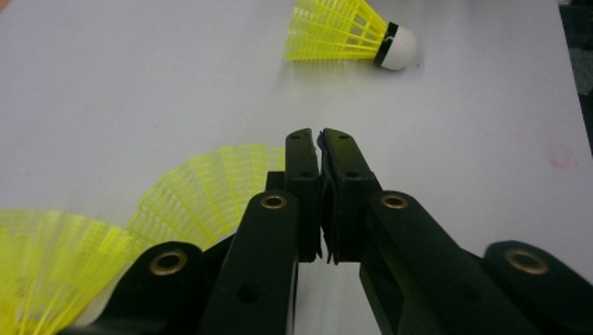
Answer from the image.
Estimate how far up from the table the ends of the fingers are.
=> 7 cm.
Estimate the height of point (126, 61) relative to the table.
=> 0 cm.
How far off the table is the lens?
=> 17 cm.
